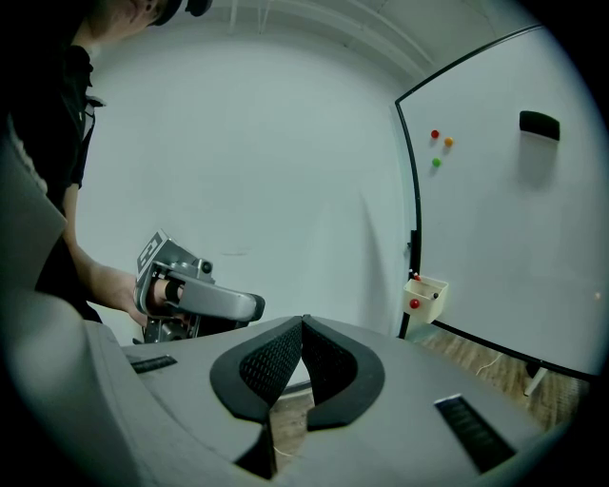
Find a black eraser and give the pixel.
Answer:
[540,125]

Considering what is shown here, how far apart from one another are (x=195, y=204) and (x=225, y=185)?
0.571ft

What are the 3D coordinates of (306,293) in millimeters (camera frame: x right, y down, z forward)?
(15, 293, 785)

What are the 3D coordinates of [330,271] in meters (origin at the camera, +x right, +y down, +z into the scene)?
(0.157, 0.178, 0.834)

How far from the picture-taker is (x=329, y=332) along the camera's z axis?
7.9 centimetres

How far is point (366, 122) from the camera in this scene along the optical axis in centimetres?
93.8

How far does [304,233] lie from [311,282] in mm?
276

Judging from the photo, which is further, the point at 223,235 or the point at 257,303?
the point at 223,235

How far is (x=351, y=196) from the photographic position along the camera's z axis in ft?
2.872

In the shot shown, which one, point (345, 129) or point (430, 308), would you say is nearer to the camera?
point (430, 308)

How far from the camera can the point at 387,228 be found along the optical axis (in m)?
0.999

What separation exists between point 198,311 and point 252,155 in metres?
0.776

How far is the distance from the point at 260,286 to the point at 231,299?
626 mm

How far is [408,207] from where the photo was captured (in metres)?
1.067

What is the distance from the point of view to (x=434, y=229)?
386mm

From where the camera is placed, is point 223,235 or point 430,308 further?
point 223,235

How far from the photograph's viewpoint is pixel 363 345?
0.203 ft

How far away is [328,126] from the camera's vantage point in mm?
816

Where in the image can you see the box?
[423,294]

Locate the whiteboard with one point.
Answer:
(504, 210)
